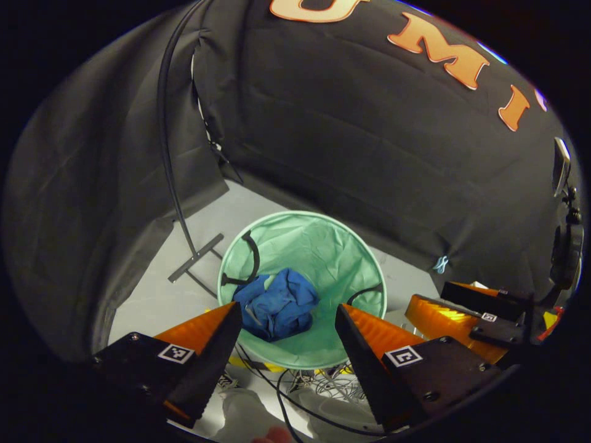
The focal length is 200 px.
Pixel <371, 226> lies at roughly 34 in from the camera.
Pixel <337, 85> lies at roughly 19 in from the camera.
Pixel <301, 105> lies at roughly 23 in from the camera.
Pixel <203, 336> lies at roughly 4 in from the camera.
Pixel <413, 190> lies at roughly 26 in from the camera.
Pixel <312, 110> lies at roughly 23 in from the camera.
